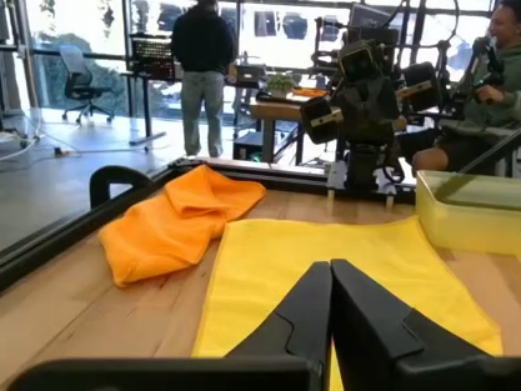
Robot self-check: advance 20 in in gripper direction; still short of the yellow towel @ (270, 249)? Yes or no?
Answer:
No
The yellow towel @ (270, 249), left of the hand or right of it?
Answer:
left
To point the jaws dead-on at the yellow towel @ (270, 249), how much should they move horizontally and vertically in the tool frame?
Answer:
1.4 in to the left, 6.8 in down
